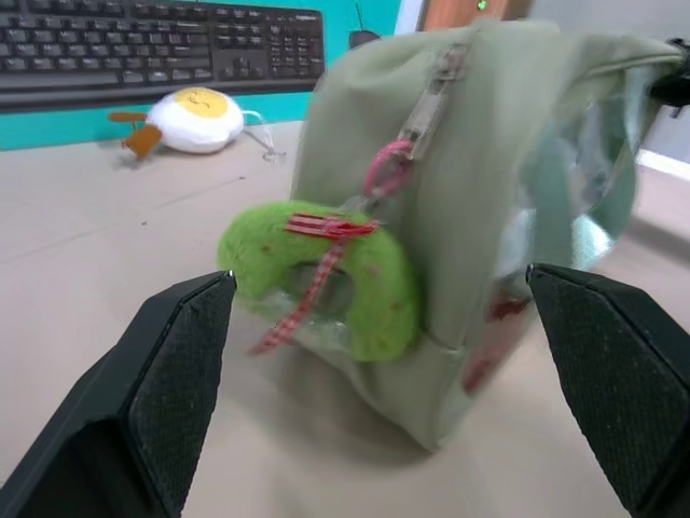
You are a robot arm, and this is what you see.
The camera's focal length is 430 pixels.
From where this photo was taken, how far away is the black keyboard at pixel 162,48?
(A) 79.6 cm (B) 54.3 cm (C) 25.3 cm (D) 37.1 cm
D
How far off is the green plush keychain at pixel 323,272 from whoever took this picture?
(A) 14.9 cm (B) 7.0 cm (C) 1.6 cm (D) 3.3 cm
A
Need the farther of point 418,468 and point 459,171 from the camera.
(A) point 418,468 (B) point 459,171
A
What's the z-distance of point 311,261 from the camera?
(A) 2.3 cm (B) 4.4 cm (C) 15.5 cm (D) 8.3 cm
C
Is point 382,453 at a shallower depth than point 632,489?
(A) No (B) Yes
A
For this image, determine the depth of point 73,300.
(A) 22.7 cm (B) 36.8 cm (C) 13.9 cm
A
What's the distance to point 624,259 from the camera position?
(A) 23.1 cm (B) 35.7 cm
B
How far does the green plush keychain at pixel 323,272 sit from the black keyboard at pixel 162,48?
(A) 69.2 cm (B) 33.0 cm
B
